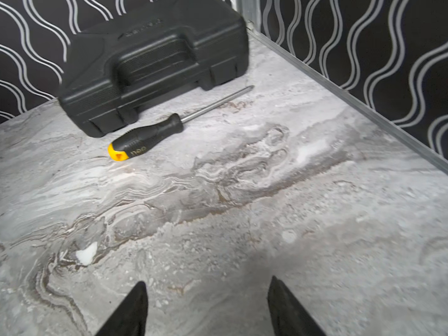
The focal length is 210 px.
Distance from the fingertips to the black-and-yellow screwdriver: 19 centimetres.
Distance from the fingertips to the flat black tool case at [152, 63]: 26 centimetres.
